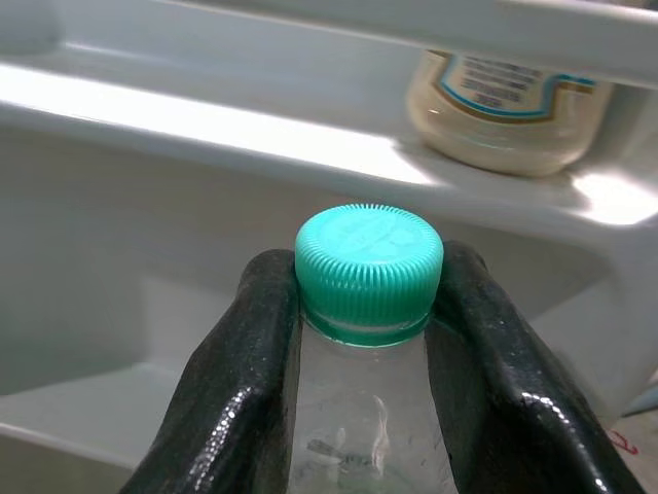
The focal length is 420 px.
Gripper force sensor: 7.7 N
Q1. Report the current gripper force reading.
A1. The gripper force sensor reads 7.7 N.

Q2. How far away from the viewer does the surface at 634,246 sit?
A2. 11.1 cm

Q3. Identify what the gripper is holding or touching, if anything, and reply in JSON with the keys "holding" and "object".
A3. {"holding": true, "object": "clear bottle with a teal cap"}

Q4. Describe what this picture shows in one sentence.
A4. Two glossy black gripper fingers hold a clear bottle with a teal screw cap in front of pale plastic shelves, with a jar or bottle of something cream-coloured on the shelf above.

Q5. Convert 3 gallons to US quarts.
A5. Three US gallons equal 12 US quarts.

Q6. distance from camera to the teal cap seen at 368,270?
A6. 7.3 cm

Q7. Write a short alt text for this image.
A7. Gripper holding a teal-capped clear bottle

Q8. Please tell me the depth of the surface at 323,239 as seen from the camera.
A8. 8.3 cm

